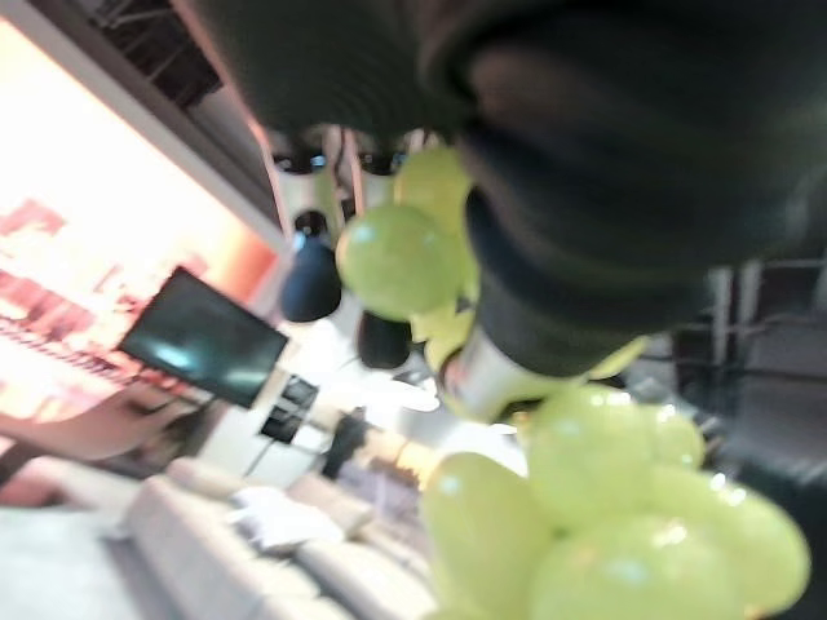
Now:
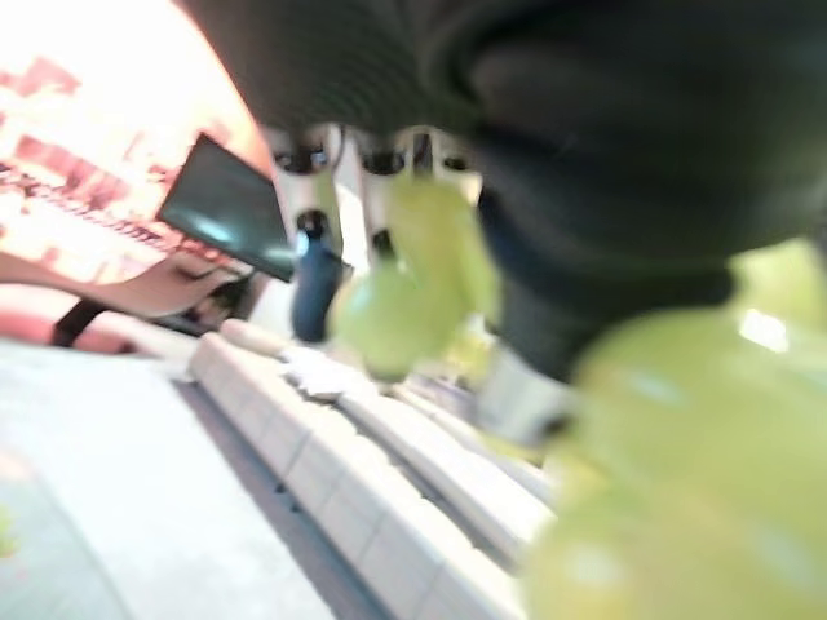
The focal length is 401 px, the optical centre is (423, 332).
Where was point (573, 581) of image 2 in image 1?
out of view
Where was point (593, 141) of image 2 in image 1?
on the gripper
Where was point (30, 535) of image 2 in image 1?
out of view
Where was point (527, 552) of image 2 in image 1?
out of view
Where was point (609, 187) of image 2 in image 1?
on the gripper
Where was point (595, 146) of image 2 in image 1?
on the gripper
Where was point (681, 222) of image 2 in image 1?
on the gripper
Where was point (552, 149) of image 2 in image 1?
on the gripper
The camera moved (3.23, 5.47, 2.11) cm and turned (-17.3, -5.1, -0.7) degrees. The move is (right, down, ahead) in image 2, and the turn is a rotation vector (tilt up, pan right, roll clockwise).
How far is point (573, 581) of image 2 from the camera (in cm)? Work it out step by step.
In image 1: out of view, so can't triangulate
Depth ~ 5.2 cm
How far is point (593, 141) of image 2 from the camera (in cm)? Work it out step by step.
In image 1: it moves with the camera, so can't triangulate
Depth ~ 4.4 cm
